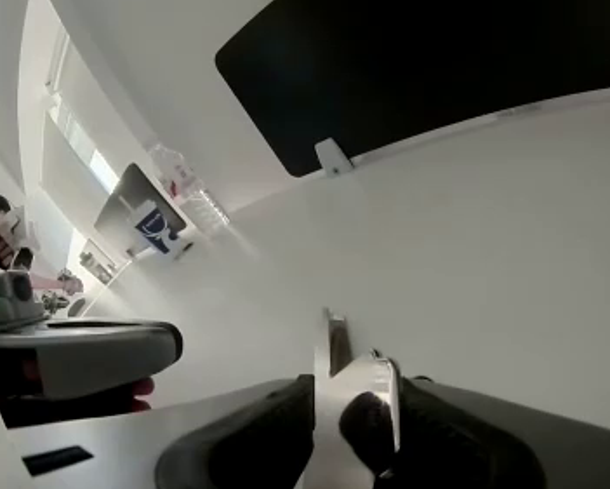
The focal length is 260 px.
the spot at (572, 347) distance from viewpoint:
87 millimetres
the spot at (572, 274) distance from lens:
109 millimetres
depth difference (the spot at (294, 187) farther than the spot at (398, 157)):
157 millimetres
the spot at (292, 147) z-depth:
411 millimetres
